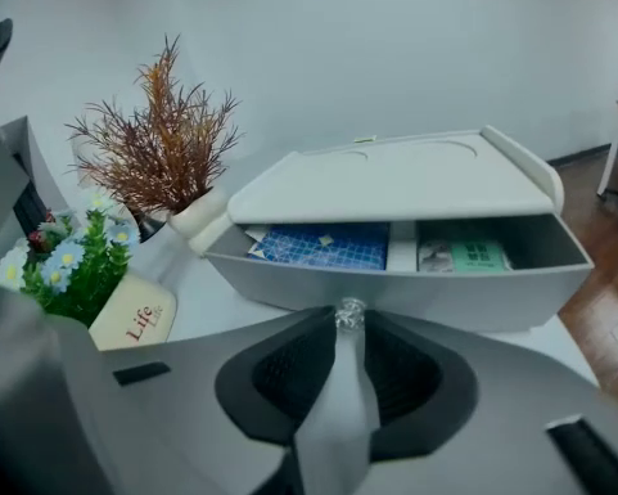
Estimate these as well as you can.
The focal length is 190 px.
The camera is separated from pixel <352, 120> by 0.855m.
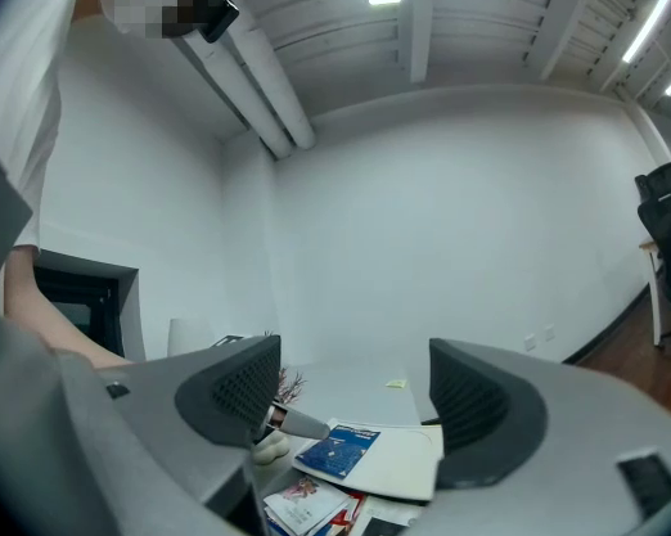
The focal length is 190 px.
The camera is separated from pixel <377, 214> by 1.243m.
